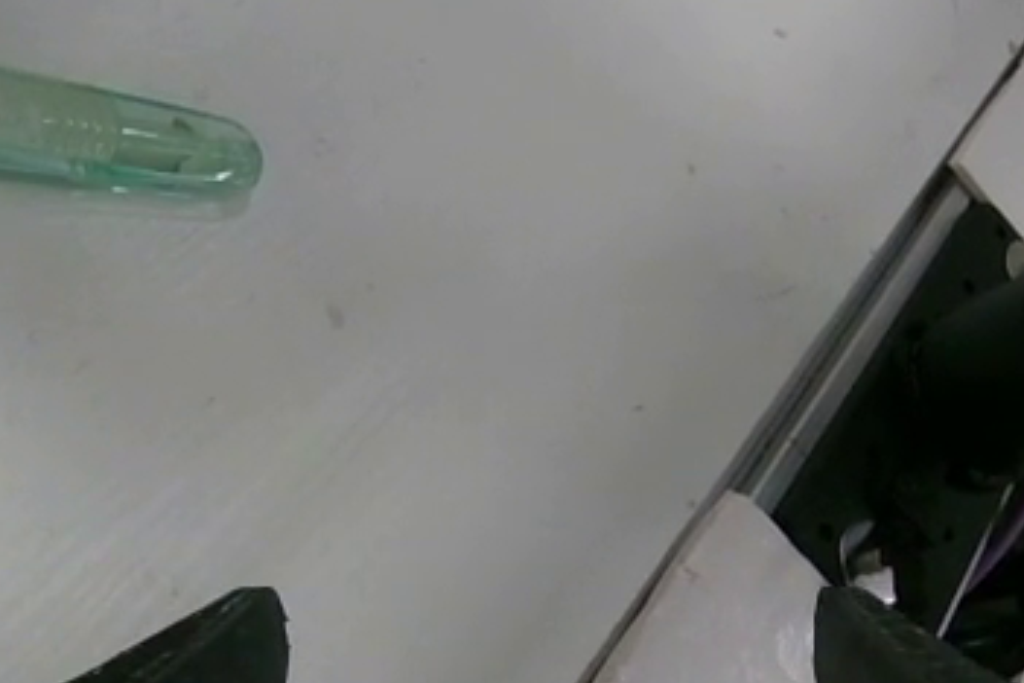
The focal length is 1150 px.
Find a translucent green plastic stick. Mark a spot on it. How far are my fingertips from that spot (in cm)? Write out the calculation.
Where the fingertips would meet: pixel (540, 611), depth ≈ 14.9 cm
Translucent green plastic stick: pixel (68, 129), depth ≈ 26.8 cm
Forward = object depth − fingertip depth = 26.8 − 14.9 = 11.9 cm
Right of the fingertips ≈ -11.6 cm
Down from the fingertips ≈ -10.0 cm
Straight-line distance = √(forward² + right² + down²) = √(11.9² + (-11.6)² + (-10.0)²) = 19.4 cm
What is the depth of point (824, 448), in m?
0.382
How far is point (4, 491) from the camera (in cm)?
25.0
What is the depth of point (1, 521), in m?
0.249
